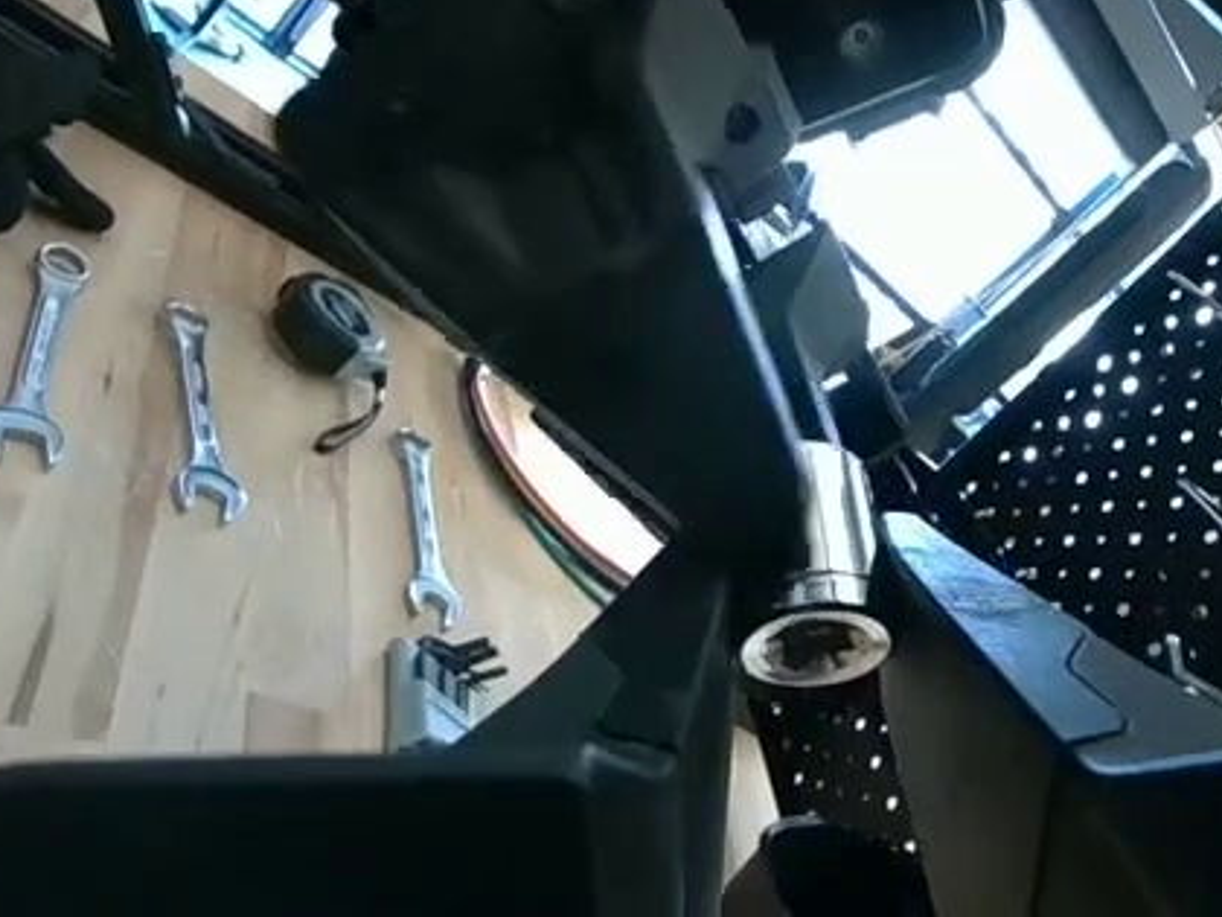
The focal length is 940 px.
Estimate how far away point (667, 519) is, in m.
0.097
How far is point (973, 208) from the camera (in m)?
4.069
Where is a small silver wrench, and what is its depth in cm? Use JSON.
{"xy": [18, 420], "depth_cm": 35.4}
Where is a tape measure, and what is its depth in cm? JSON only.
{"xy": [330, 333], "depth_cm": 52.0}
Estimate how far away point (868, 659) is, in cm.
9.9
